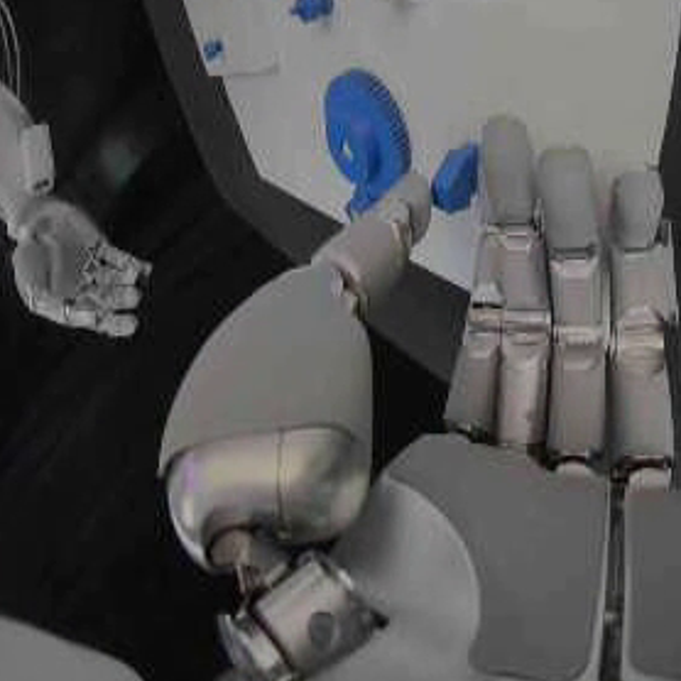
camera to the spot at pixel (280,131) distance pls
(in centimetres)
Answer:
26.7 cm from the camera.
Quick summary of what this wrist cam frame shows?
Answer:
A grey robotic hand is open over a light work surface with several blue parts on it, and a second robotic hand is visible at the left against a dark background.
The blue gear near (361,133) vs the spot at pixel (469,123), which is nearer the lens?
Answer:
The spot at pixel (469,123), by the look of it.
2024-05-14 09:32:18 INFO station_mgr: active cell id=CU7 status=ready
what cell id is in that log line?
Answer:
CU7
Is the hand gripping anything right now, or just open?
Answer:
Open, not gripping anything
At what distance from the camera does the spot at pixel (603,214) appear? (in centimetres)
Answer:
Roughly 9.2 cm.
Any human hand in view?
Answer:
No
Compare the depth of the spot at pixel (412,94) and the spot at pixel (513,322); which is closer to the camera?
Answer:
Looks like the spot at pixel (513,322).
